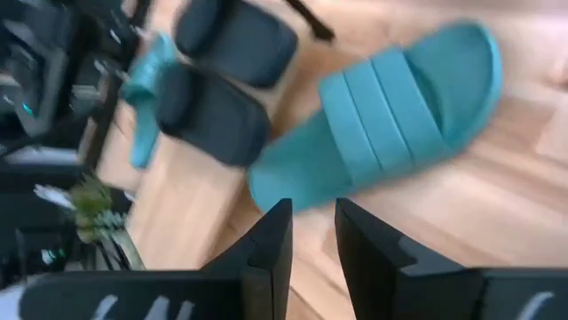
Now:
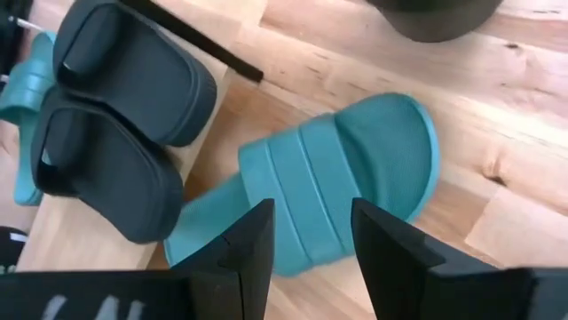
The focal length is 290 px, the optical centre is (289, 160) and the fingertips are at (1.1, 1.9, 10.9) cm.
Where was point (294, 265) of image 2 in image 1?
[367, 172]
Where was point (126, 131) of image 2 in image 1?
[225, 82]
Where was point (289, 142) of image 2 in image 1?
[363, 72]
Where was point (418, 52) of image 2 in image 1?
out of view
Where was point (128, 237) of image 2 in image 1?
[224, 161]
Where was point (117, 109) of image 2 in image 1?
[218, 69]
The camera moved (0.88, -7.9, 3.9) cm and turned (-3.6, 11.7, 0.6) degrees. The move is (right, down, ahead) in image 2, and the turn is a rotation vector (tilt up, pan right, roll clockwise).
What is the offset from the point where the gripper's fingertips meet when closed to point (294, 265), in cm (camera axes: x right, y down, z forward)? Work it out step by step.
Same point in image 1: (367, 172)
Lens distortion: small
With the camera's turn undone = (367, 172) rotated by (3.6, -11.7, -0.6) degrees = (306, 153)
Shift in y = 153 - 265 = -112 px
Pixels from centre = 153 - 160 = -7 px
Depth = (focal length * move down - pixels from centre * move ahead) / shift = (290 * (-7.9) - (-7) * 3.9) / (-112) = (-2291 - (-27.3)) / (-112) = -2263.7 / (-112) = 20.2 cm
Right of the camera = (x - centre x) * depth / focal length = (294 - 289) * 20.2 / 290 = 0.3 cm
Down from the camera = (y - centre y) * depth / focal length = (265 - 160) * 20.2 / 290 = 7.3 cm
Offset = (right, down, depth) - fingertips = (0.3, 7.3, 20.2) - (1.1, 1.9, 10.9) = (-0.8, 5.4, 9.3) cm
Between the fingers? no
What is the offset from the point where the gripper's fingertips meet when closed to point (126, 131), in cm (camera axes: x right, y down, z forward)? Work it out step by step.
Same point in image 1: (225, 82)
Lens distortion: small
With the camera's turn undone = (225, 82) rotated by (3.6, -11.7, -0.6) degrees = (156, 57)
Shift in y = 57 - 131 = -74 px
Pixels from centre = 57 - 160 = -103 px
Depth = (focal length * move down - pixels from centre * move ahead) / shift = (290 * (-7.9) - (-103) * 3.9) / (-74) = (-2291 - (-401.7)) / (-74) = -1889.3 / (-74) = 25.5 cm
Right of the camera ≈ -14.5 cm
Down from the camera ≈ -2.6 cm
Offset = (right, down, depth) - fingertips = (-14.5, -2.6, 25.5) - (1.1, 1.9, 10.9) = (-15.6, -4.5, 14.6) cm
Between the fingers? no
